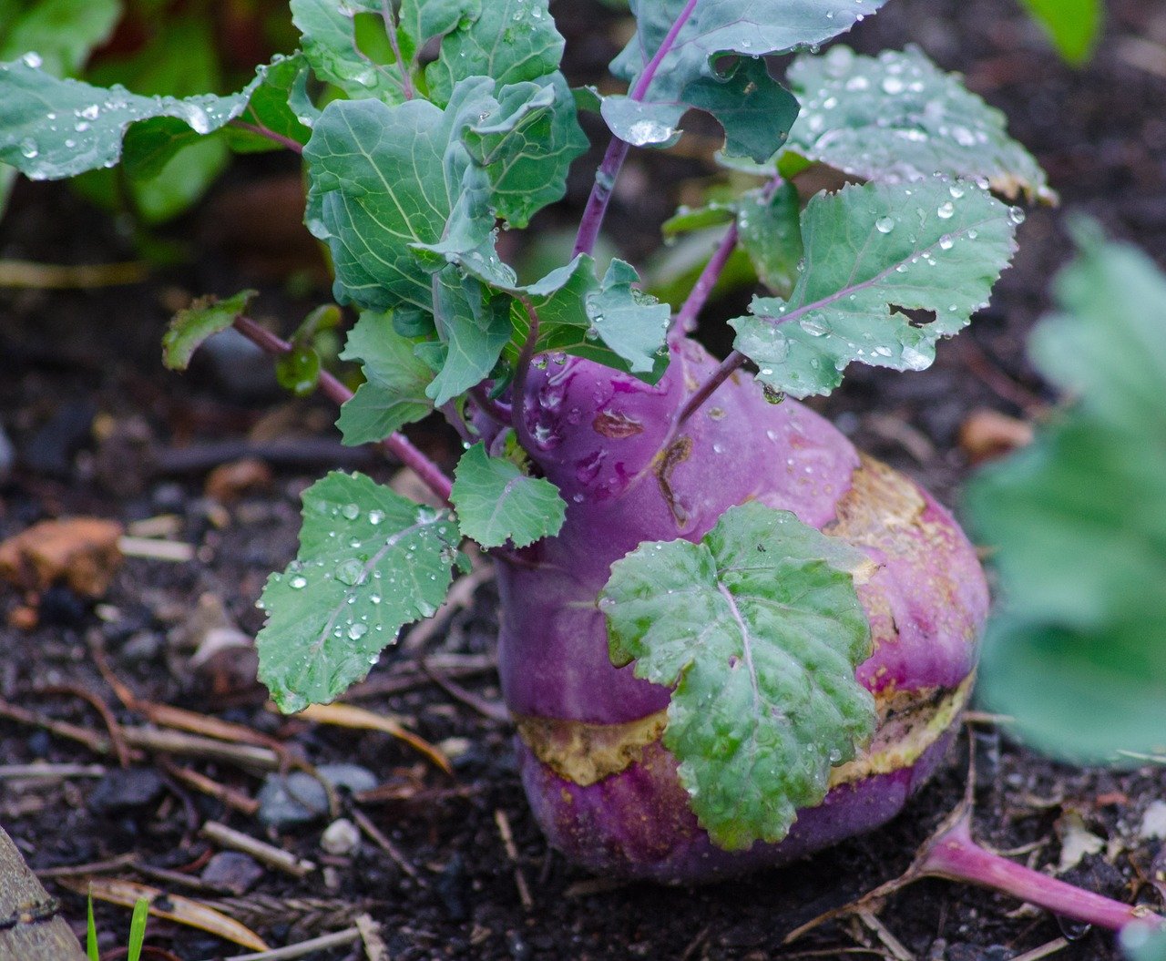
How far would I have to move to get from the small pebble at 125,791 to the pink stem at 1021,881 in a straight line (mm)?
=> 203 mm
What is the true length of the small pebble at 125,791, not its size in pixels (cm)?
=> 1.8 cm
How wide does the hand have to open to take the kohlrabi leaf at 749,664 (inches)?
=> 2.3 in
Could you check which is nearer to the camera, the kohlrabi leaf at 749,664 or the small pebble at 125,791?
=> the kohlrabi leaf
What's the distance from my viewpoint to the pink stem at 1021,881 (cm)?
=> 36.4 cm
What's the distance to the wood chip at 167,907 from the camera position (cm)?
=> 39.6 cm
